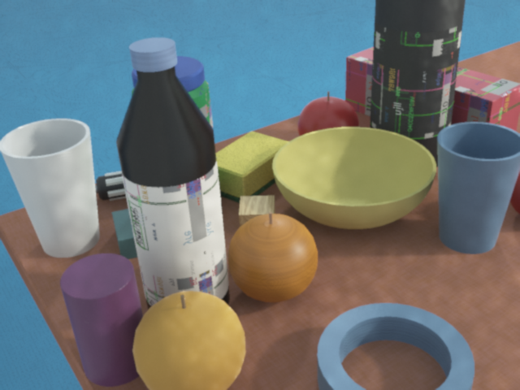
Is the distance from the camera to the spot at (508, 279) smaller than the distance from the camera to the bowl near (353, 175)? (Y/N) Y
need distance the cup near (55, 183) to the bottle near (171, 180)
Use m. Roughly 0.159 m
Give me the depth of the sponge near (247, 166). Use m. Roughly 0.651 m
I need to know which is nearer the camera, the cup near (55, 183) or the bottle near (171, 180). The bottle
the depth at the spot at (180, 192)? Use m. Roughly 0.439 m
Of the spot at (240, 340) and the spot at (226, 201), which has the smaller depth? The spot at (240, 340)
